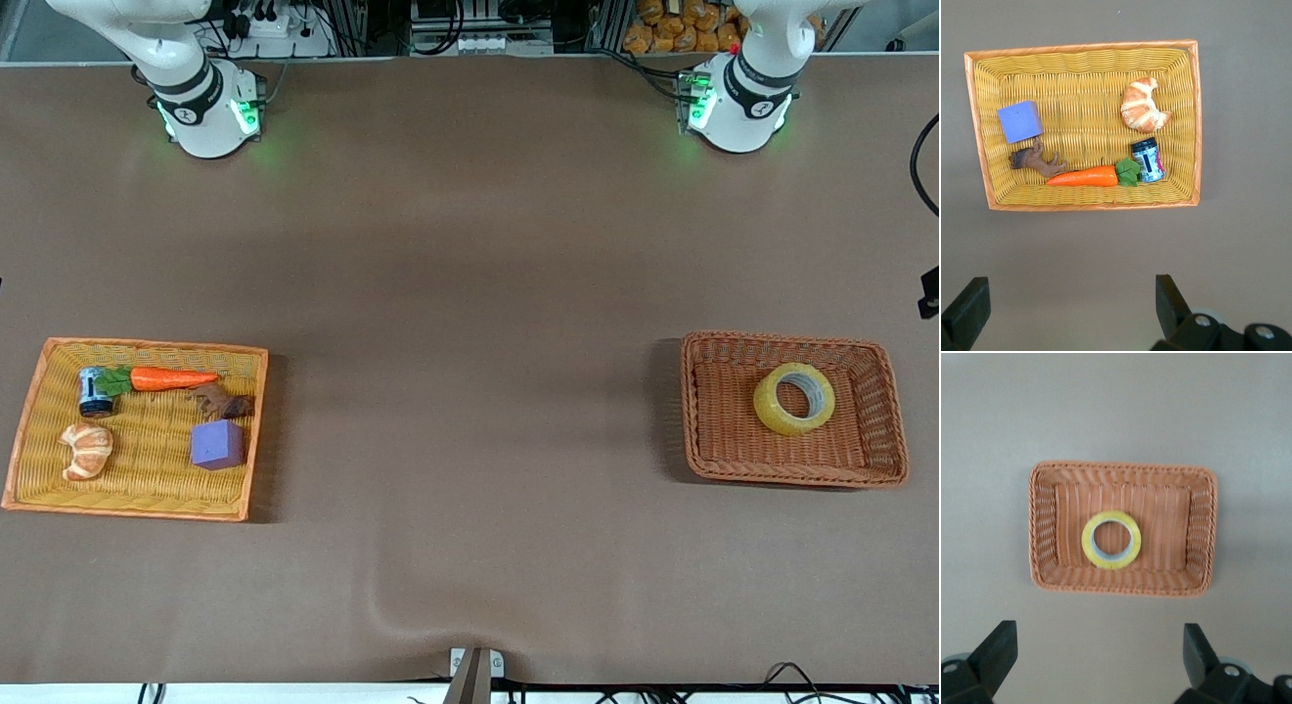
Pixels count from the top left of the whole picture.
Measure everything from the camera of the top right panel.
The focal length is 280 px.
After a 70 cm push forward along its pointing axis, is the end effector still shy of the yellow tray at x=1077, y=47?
No.

